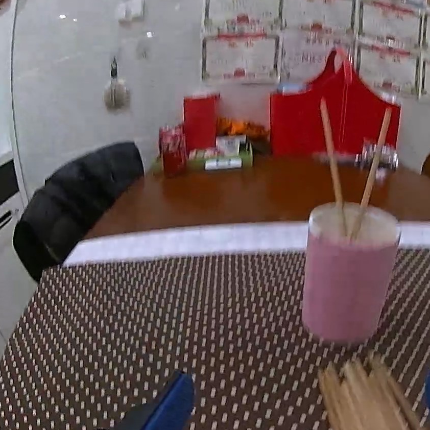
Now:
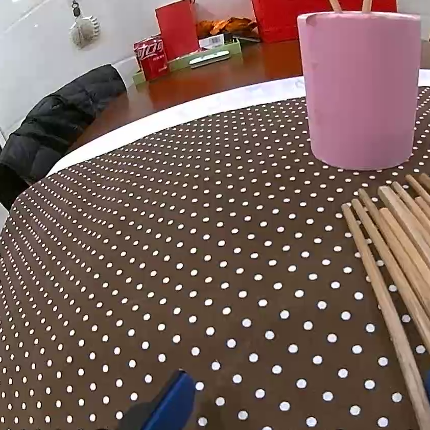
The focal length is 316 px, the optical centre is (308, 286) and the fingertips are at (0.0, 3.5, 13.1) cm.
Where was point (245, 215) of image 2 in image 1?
[246, 367]
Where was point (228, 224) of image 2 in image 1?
[235, 371]
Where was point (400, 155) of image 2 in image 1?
[366, 333]
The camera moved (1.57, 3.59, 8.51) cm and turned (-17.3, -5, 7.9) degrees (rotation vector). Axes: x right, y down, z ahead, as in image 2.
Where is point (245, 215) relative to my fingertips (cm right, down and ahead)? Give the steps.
In image 1: (246, 367)
Lens distortion: too large to triangulate
Depth by eye ≈ 17.8 cm
Right of the camera = (x - centre x) * depth / focal length = (245 - 308) * 17.8 / 316 = -3.5 cm
Down from the camera = (y - centre y) * depth / focal length = (215 - 286) * 17.8 / 316 = -4.0 cm
From the fingertips = (right, down, depth) - fingertips = (-3.5, -4.0, 17.8) - (0.0, 3.5, 13.1) = (-3.5, -7.5, 4.7) cm
Between the fingers? no
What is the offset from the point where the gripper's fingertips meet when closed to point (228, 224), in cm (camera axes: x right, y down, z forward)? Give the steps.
In image 1: (235, 371)
Lens distortion: too large to triangulate
Depth by eye ≈ 17.4 cm
Right of the camera ≈ -4.6 cm
Down from the camera ≈ -3.6 cm
From the fingertips = (right, down, depth) - fingertips = (-4.6, -3.6, 17.4) - (0.0, 3.5, 13.1) = (-4.6, -7.1, 4.3) cm
Between the fingers? no
